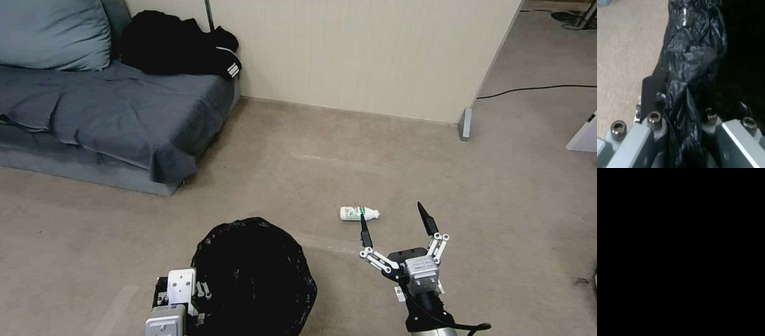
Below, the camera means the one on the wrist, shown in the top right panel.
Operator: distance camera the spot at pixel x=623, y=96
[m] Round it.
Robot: About 0.49 m from the camera.
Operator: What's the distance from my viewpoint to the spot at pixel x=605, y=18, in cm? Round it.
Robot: Depth: 61 cm.
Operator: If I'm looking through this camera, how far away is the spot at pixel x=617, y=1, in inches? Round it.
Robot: 25 in, roughly.
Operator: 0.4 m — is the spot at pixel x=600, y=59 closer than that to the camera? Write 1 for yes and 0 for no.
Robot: 0
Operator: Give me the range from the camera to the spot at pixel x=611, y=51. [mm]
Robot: The spot at pixel x=611, y=51 sits about 554 mm away.
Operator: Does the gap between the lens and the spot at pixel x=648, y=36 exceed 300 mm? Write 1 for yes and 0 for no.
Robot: 1
